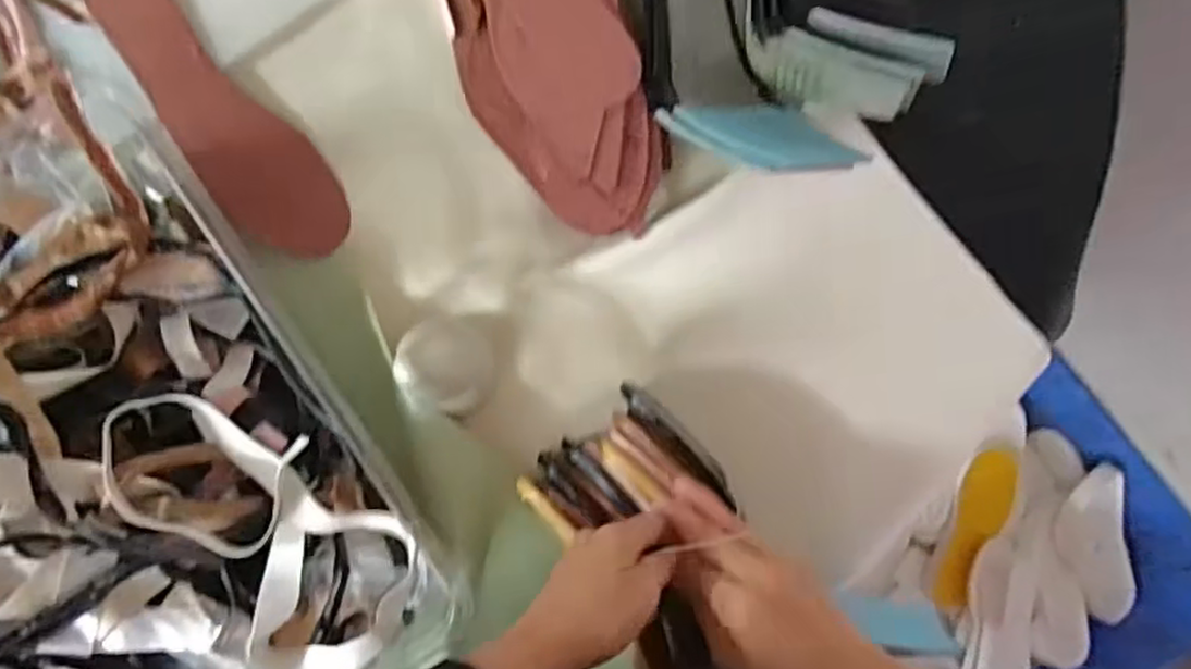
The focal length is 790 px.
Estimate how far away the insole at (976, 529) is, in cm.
112.8
